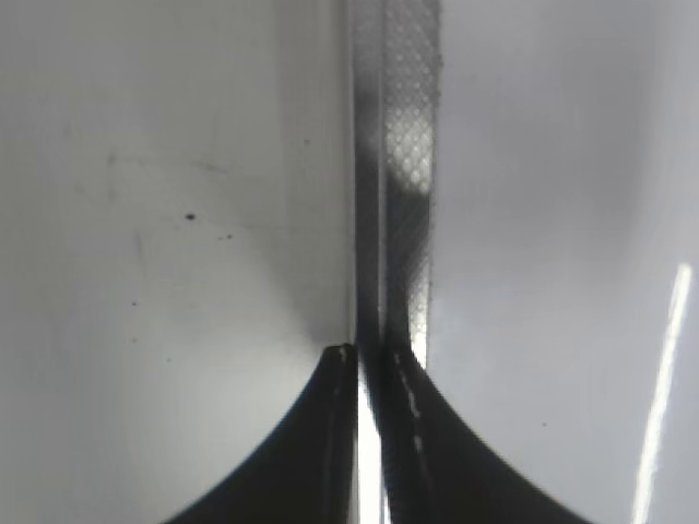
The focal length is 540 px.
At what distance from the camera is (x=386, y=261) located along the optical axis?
0.126 metres

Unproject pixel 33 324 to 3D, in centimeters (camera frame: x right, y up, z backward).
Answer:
(-7.4, -1.9, -12.6)

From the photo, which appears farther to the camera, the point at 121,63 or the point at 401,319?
the point at 401,319

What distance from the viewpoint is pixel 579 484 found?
15.2 cm

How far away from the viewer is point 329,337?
13.4 cm

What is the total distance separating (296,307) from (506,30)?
7.7 centimetres

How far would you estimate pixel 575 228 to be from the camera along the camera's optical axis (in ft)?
0.414

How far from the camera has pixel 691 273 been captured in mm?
132

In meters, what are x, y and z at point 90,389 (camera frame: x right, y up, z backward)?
(-0.064, -0.036, -0.134)

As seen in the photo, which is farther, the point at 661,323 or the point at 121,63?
the point at 661,323

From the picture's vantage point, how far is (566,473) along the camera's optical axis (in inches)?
5.92

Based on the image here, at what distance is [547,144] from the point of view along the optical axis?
0.119 m

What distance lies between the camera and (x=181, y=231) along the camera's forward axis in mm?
122

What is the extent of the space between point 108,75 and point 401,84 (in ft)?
0.196

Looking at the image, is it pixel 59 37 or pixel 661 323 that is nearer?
pixel 59 37

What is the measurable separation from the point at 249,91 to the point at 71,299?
0.208 ft

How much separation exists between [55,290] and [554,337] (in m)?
0.120

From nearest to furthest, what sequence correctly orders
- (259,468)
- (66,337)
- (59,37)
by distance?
1. (259,468)
2. (59,37)
3. (66,337)

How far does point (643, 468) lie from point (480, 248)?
8.5 cm

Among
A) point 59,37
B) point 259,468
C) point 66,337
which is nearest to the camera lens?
point 259,468

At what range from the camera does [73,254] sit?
0.398 feet

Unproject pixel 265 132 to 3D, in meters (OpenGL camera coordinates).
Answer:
(-0.018, 0.024, -0.116)
